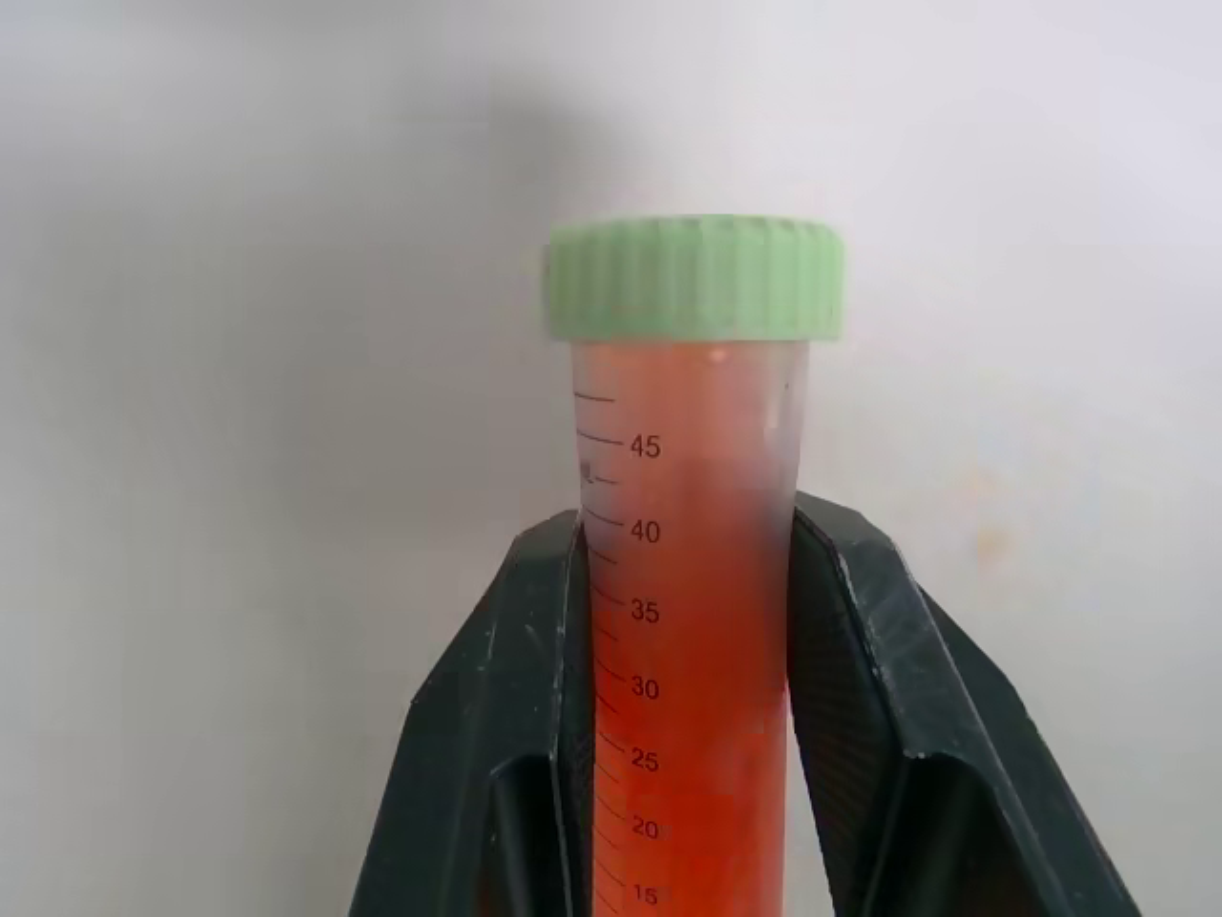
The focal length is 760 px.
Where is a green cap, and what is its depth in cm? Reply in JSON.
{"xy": [673, 277], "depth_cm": 7.0}
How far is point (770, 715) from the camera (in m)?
0.088
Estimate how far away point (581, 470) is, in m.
0.086
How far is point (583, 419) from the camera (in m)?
0.083
